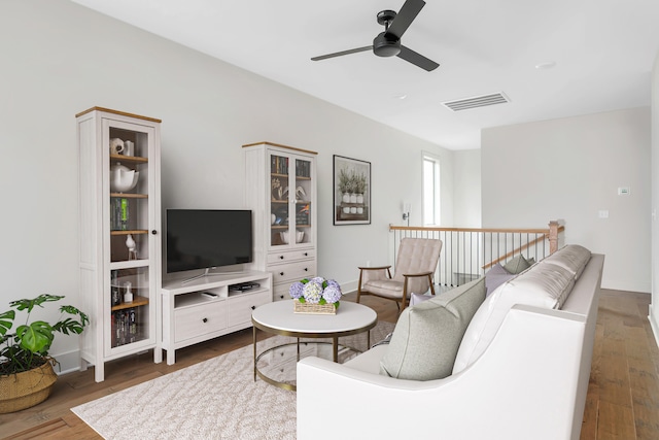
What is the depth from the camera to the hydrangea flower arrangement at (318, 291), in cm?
251.0
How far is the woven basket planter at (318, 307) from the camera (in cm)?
253.7
